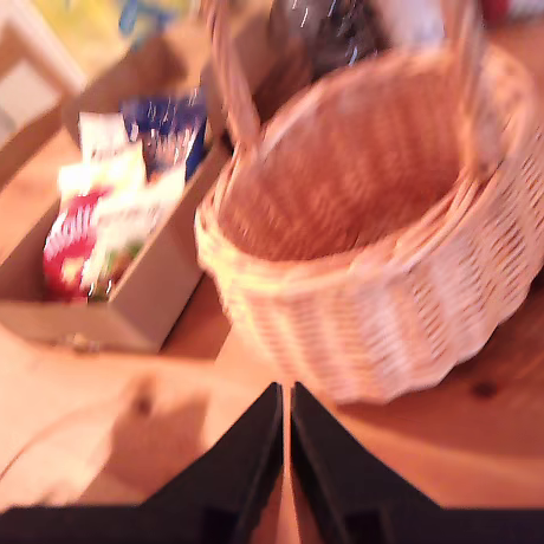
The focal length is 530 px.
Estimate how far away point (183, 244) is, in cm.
48.0
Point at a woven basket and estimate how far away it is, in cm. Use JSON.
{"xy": [373, 230], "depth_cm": 43.3}
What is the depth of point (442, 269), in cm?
25.1
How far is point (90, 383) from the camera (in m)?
0.463
